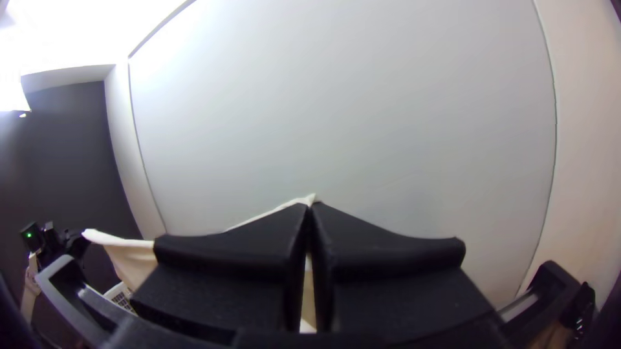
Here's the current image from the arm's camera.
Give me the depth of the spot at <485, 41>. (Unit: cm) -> about 41.6 cm
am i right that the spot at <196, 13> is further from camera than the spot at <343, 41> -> yes
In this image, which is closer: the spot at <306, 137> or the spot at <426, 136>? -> the spot at <426, 136>
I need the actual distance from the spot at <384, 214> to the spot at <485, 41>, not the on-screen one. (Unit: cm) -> about 59.8 cm
